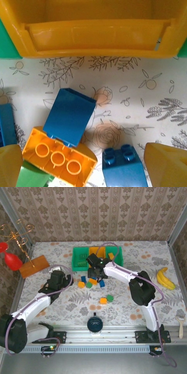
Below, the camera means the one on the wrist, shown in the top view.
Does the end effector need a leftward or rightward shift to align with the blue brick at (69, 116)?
From what I can see, left.
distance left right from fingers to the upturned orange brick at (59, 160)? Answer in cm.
Roughly 2.1 cm left.
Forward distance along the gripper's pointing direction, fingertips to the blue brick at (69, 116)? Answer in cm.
Roughly 3.3 cm.
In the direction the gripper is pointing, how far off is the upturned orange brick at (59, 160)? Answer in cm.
Approx. 3.0 cm.
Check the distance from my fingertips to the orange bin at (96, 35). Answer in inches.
About 3.1 in.
